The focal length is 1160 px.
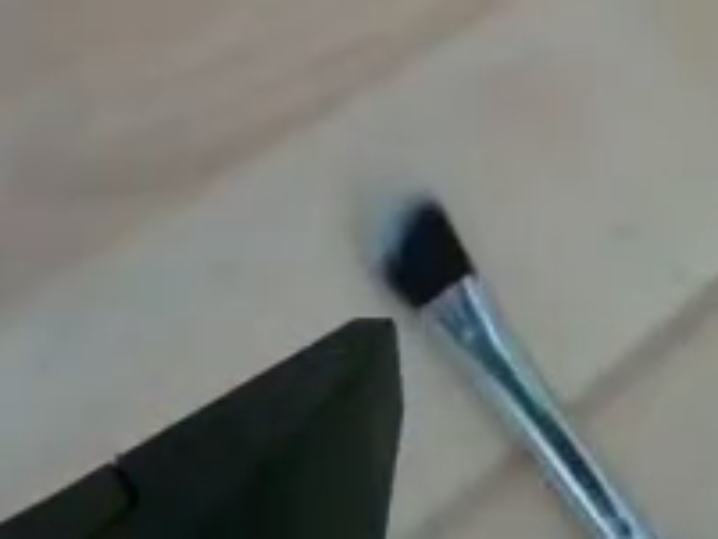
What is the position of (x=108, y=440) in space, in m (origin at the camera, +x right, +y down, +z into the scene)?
(-0.025, 0.018, 0.132)

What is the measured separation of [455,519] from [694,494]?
32 millimetres

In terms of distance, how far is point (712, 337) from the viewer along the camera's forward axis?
149mm

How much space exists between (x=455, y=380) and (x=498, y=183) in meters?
0.025

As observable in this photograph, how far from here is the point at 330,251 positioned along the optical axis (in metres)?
0.139

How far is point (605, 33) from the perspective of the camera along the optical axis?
15.1 centimetres

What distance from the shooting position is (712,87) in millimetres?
154

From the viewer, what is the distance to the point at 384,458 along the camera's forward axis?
100 millimetres

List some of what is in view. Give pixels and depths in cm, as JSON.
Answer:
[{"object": "thin dark-handled brush", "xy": [569, 480], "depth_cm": 14.2}]

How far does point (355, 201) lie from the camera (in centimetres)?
14.0

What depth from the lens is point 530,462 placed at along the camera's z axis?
14.1cm

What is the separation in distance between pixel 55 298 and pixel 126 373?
0.011m

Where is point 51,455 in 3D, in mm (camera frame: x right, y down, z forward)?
(-31, 19, 130)

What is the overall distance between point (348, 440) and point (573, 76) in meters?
0.075

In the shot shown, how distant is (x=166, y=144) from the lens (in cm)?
13.6
